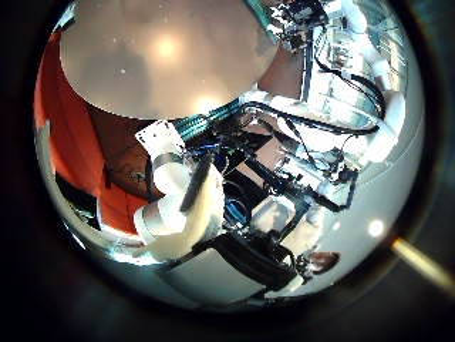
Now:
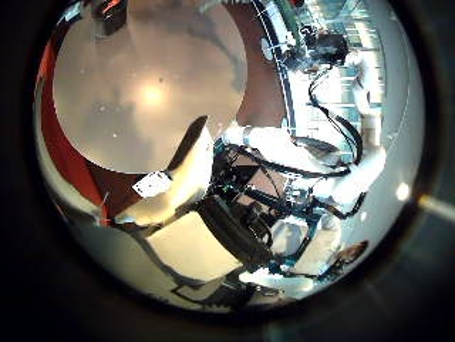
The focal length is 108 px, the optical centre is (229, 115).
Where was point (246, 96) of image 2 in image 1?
[266, 66]
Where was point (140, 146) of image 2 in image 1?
[151, 86]
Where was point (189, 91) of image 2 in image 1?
[219, 36]
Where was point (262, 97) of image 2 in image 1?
[281, 72]
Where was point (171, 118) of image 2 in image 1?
[193, 61]
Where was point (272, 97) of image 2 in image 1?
[291, 75]
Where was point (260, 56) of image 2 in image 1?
hidden
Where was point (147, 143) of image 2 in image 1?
[160, 84]
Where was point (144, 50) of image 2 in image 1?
out of view
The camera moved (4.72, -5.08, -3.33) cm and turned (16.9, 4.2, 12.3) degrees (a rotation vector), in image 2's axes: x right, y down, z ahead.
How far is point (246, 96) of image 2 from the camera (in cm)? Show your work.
Same point in image 1: (266, 66)
Lens distortion: too large to triangulate
Estimated depth: about 181.3 cm
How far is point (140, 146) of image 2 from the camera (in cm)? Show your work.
Same point in image 1: (151, 86)
Lens distortion: too large to triangulate
Estimated depth: about 25.1 cm
